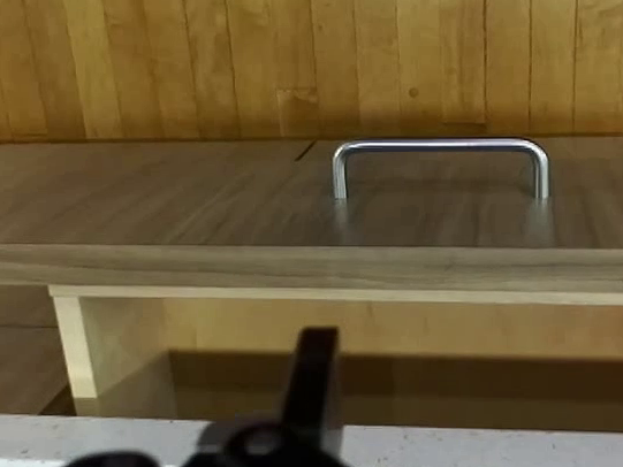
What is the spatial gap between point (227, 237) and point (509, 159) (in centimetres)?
18.6

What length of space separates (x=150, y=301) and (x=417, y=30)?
0.74 meters

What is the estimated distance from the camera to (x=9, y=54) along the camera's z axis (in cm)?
127.7

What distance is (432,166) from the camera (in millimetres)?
490

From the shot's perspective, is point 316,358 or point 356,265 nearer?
point 316,358

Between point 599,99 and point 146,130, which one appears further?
point 146,130

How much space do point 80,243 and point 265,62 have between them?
822 millimetres

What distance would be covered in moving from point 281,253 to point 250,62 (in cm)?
85.2

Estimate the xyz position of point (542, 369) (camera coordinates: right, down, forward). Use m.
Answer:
(0.133, 0.079, 0.472)

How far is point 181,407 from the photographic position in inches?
20.51

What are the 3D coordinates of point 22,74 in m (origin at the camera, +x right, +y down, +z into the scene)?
(-0.411, -0.228, 1.283)

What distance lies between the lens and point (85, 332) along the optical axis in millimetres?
429

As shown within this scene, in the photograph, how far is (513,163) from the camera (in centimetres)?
48.0

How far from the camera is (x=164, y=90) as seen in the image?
1240 millimetres

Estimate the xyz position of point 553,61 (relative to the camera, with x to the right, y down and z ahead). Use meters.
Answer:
(0.319, -0.228, 1.097)

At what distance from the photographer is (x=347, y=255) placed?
376 mm

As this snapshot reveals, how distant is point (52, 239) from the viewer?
0.41m

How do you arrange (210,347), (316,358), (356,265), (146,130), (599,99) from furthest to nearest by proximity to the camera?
(146,130), (599,99), (210,347), (356,265), (316,358)

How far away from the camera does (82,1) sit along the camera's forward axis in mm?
1225

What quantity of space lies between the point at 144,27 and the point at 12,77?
0.725ft

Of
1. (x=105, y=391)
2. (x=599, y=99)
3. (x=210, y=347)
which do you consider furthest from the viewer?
(x=599, y=99)

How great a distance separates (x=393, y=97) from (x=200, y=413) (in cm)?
73.2
